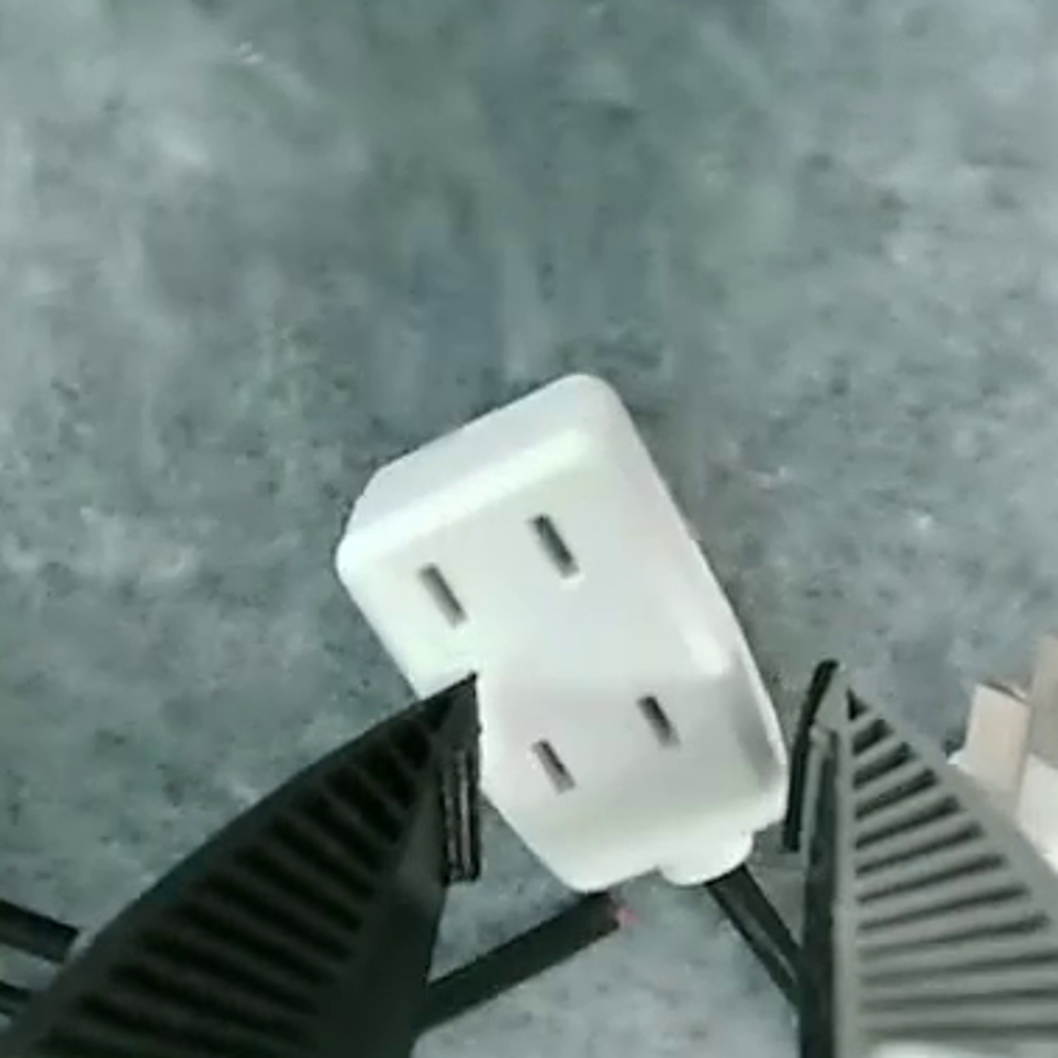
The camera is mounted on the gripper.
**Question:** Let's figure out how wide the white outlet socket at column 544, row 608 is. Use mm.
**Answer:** 26 mm

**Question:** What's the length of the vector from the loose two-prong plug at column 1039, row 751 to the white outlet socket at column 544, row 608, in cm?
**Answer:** 6.2 cm

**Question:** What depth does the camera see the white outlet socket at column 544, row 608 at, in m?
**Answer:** 0.120 m

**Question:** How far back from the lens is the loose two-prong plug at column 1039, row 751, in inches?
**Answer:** 5.6 in

